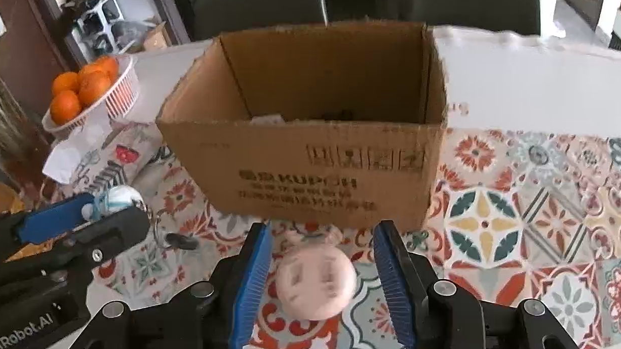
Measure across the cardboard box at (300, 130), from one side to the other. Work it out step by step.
Physical size ≈ 20.1 cm
Edge pixels: (295, 220), (307, 26)
Apparent size = sqrt((307 - 295)^2 + (220 - 26)^2) = 194 px
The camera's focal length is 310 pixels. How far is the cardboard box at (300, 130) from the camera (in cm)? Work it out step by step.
Distance = focal length * physical size / apparent size = 310 * 20.1 / 194 = 32.1 cm
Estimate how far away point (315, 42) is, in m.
0.315
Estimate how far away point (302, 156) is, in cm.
23.1
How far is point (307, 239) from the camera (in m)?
0.313
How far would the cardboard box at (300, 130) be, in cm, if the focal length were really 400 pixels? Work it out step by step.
Distance = focal length * physical size / apparent size = 400 * 20.1 / 194 = 41.4 cm
